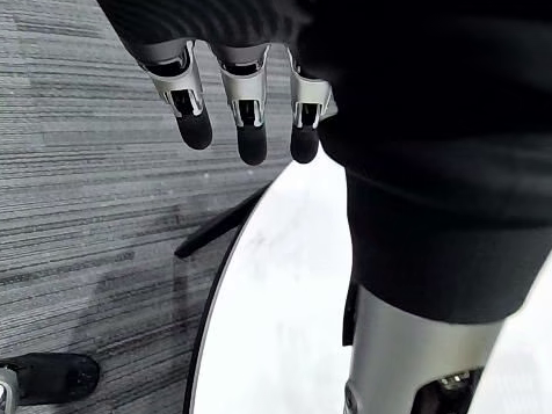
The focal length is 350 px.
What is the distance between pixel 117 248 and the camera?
632 millimetres

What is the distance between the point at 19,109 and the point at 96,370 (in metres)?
0.43

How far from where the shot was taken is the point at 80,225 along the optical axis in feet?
2.03

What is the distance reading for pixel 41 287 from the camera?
576mm

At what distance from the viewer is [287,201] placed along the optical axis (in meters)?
0.33

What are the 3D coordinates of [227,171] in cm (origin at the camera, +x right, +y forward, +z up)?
(-9.9, 76.1, 7.6)

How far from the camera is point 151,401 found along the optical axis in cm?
59.4

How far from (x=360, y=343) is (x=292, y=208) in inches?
10.26

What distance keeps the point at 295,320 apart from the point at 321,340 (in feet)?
0.11

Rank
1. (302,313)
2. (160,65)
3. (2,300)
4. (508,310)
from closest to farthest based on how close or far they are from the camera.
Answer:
(508,310), (160,65), (302,313), (2,300)

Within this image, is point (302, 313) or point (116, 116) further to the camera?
point (116, 116)

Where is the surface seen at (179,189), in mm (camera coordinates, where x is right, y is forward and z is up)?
(-183, 702, 33)

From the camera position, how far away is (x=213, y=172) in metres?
0.74

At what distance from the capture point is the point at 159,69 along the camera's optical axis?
138mm

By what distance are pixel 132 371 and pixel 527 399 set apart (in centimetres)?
58.6

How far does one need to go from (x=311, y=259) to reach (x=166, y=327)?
1.333ft

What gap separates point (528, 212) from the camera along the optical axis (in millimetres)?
47

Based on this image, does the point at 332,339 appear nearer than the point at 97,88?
Yes

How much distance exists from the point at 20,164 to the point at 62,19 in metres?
0.29

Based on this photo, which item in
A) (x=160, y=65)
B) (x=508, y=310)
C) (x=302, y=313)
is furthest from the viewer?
(x=302, y=313)

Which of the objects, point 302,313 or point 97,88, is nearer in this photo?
point 302,313

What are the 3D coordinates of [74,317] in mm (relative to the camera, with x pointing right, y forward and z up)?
(-305, 583, -170)

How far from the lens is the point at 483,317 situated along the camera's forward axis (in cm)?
5.6
